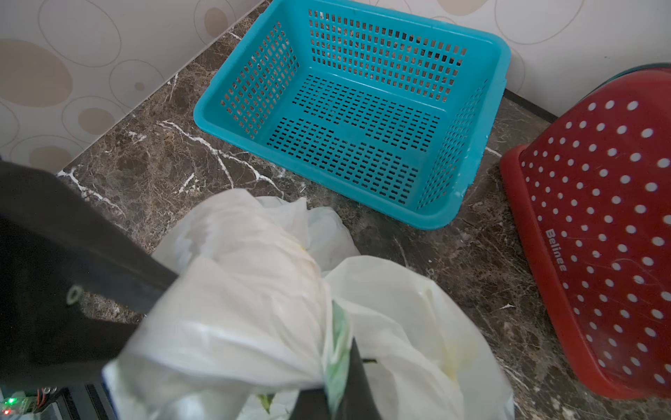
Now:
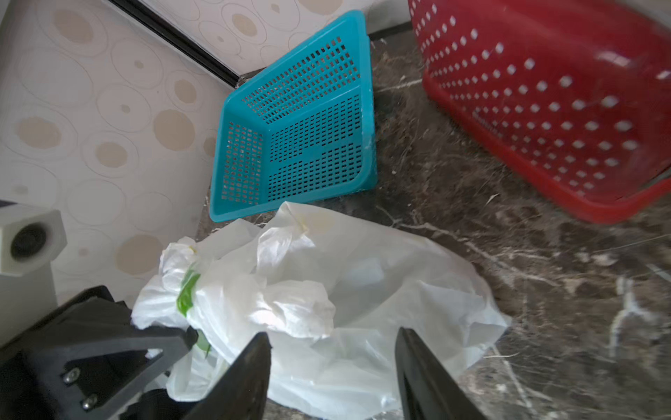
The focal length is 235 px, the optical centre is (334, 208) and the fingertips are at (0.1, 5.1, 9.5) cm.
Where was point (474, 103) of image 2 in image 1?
[557, 221]
